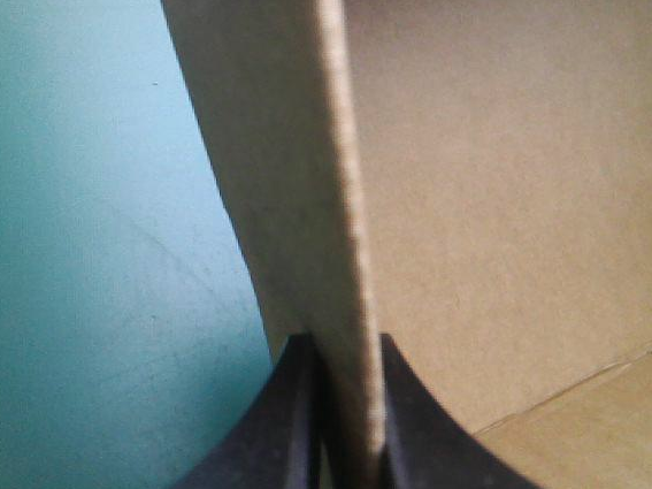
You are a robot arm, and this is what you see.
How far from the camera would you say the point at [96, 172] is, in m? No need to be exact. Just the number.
0.35
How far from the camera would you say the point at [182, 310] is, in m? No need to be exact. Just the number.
0.34
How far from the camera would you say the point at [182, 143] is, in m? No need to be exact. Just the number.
0.38
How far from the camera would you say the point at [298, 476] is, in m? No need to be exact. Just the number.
0.07
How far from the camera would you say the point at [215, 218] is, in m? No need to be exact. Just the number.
0.37
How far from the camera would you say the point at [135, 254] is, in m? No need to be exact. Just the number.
0.34
